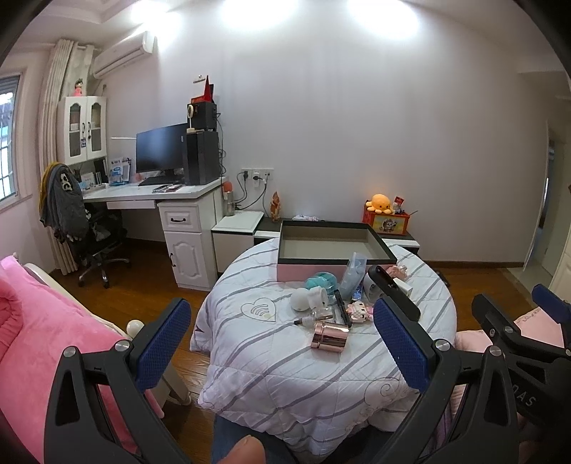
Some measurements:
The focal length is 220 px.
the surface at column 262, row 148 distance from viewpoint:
1.54 m
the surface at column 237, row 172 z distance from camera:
1.64 m
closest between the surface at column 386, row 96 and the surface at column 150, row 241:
the surface at column 386, row 96
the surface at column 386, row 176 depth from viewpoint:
1.50 m
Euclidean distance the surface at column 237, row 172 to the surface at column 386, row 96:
1.30 m
